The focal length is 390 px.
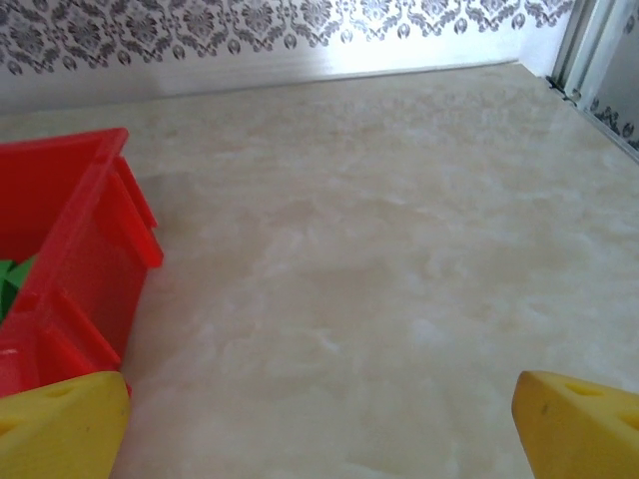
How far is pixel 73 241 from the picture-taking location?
0.152 m

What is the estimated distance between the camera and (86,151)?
8.28 inches

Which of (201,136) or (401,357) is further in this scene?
(201,136)

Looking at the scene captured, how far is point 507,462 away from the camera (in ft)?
0.507

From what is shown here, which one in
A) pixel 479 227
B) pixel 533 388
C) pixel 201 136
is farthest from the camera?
pixel 201 136

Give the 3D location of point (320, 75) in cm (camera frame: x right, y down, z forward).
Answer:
(0.1, -18.7, 43.5)

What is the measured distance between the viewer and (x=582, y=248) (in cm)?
23.1

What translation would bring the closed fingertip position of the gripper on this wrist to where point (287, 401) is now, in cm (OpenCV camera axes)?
(-1.6, 3.7, 8.6)

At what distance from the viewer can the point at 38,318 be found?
0.125 metres

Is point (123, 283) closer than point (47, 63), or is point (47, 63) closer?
point (123, 283)

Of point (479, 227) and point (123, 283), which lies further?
point (479, 227)

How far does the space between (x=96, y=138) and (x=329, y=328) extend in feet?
0.527

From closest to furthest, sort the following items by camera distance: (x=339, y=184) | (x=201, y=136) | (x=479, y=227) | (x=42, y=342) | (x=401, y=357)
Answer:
(x=42, y=342), (x=401, y=357), (x=479, y=227), (x=339, y=184), (x=201, y=136)

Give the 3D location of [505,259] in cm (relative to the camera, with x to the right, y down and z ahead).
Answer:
(10.9, 1.0, 22.9)

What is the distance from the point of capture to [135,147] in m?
0.359

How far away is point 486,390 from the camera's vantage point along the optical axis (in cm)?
17.5

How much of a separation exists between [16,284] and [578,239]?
0.314 metres

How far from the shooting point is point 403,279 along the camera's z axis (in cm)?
22.5

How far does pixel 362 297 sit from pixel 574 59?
0.381m

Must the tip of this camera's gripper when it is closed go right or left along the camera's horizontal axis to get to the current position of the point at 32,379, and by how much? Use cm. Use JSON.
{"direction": "left", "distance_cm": 8.9}

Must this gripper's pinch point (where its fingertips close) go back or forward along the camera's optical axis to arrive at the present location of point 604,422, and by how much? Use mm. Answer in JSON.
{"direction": "back", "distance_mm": 26}

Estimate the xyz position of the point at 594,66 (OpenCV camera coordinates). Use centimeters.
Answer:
(28.8, -18.6, 40.6)

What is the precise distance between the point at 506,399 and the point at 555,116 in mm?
278

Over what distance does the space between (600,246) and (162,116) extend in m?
0.393

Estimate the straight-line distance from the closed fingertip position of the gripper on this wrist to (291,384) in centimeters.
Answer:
9.8

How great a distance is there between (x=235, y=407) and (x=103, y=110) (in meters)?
0.381

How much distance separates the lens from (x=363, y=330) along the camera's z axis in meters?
0.203
